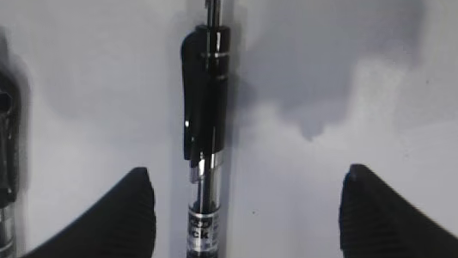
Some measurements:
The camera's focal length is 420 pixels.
Q1. In the gripper's frame of reference, is the pen near (204, 50) up or down from the jaws' axis, and how much? Answer in centimetres. Leave out the unit. Count down as positive.
A1. -2.9

Q2. Where is the pen near (204, 50) left-right relative to the gripper fingers, and how far? Answer in centimetres. Leave out the unit. Count right as positive.
A2. -1.2

Q3. How far past the fingertips, in the pointing direction, is the pen near (204, 50)? Answer in centimetres. Leave out the unit.
A3. 3.0

